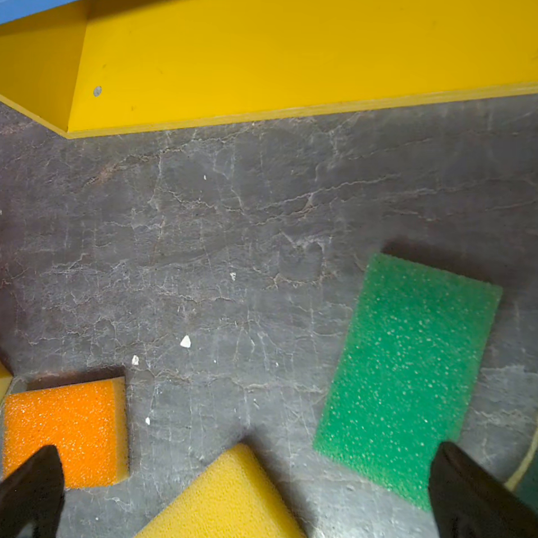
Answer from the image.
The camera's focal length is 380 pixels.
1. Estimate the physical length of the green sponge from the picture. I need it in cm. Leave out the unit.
11.2
